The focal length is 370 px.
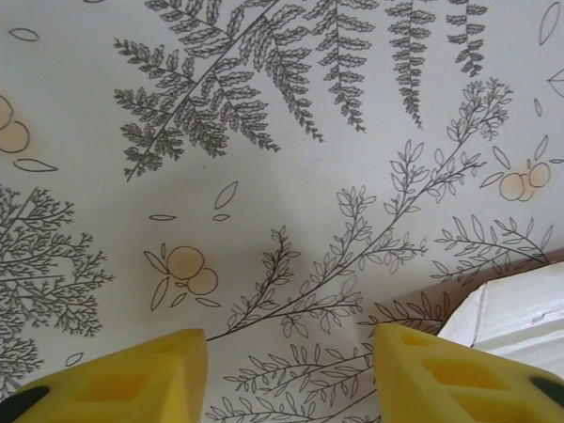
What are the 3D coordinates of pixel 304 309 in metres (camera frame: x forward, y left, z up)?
(0.112, -0.007, -0.030)

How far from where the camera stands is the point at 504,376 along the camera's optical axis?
0.065 metres

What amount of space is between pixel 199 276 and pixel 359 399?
69mm

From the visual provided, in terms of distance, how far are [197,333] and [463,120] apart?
9.7 cm

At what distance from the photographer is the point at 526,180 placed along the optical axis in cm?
11.8

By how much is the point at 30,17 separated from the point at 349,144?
8.5 centimetres

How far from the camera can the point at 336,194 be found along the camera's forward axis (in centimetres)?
10.7

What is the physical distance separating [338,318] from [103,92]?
0.092 meters

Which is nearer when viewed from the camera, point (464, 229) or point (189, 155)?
point (189, 155)

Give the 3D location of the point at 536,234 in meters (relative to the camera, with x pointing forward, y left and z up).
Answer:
(0.123, -0.086, -0.008)

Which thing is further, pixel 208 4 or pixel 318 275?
pixel 318 275

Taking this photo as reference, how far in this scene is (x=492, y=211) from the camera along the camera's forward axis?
0.118 meters

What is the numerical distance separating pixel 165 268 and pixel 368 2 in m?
0.092

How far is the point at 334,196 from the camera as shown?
107mm

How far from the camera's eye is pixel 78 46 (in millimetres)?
87

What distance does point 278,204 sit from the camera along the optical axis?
0.342ft

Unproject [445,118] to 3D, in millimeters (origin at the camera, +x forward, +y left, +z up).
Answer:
(109, -49, 28)

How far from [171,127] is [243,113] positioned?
0.76 inches

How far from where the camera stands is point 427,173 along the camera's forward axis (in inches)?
4.37

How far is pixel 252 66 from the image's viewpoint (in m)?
0.096
